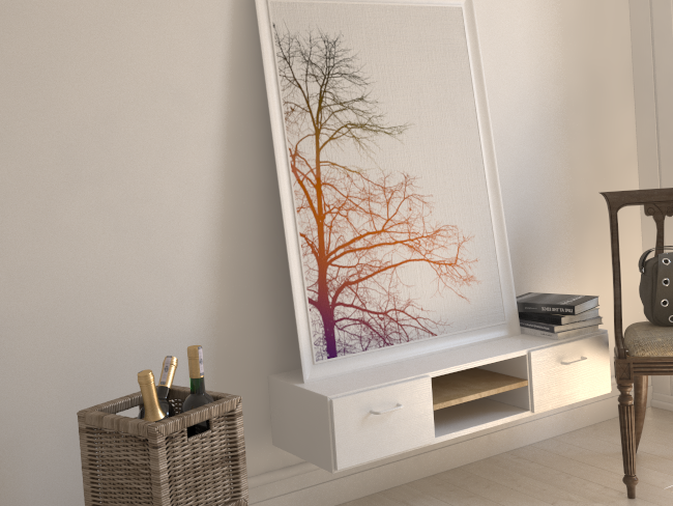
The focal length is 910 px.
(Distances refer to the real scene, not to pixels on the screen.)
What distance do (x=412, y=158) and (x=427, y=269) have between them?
354 mm

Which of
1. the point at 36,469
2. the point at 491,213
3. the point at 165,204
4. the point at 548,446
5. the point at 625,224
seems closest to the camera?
the point at 36,469

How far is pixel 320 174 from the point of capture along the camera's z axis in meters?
2.72

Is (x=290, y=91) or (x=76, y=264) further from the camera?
(x=290, y=91)

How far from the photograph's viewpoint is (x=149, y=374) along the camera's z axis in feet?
6.68

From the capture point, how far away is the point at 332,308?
8.90ft

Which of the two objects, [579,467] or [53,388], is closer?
[53,388]

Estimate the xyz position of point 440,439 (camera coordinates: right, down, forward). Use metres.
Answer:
(0.30, 0.54, 2.71)

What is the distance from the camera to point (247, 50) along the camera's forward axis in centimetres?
266

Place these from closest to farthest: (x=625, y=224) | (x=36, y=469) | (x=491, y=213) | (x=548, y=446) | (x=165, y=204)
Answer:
(x=36, y=469), (x=165, y=204), (x=491, y=213), (x=548, y=446), (x=625, y=224)

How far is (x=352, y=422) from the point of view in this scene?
252 cm

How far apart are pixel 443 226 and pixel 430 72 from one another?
506 mm

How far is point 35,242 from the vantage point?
7.70ft

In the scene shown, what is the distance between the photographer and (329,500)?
289 centimetres

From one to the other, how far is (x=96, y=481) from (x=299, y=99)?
121 cm

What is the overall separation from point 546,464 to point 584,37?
1.56m

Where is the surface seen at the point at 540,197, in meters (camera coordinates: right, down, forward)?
(0.74, -0.20, 3.35)

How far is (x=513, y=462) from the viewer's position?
126 inches

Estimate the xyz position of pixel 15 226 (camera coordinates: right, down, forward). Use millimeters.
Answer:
(-824, -67, 2314)

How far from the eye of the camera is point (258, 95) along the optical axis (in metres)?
2.68

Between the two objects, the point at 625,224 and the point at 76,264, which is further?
the point at 625,224

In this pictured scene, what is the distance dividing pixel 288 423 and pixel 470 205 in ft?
3.07

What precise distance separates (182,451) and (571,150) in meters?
1.99
